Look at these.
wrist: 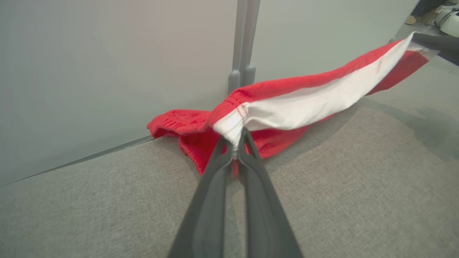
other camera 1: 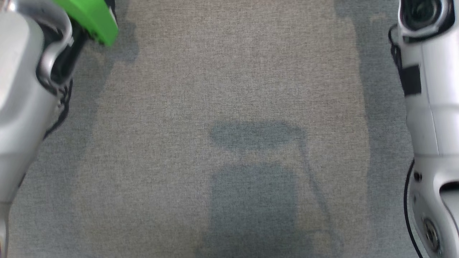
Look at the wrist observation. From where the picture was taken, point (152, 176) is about 16.1 cm away.
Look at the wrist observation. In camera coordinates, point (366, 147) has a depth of 19.0 cm.
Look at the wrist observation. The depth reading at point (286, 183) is 15.8 cm.
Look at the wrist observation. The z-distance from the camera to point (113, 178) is 15.9 cm.
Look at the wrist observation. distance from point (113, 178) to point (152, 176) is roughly 3.5 cm
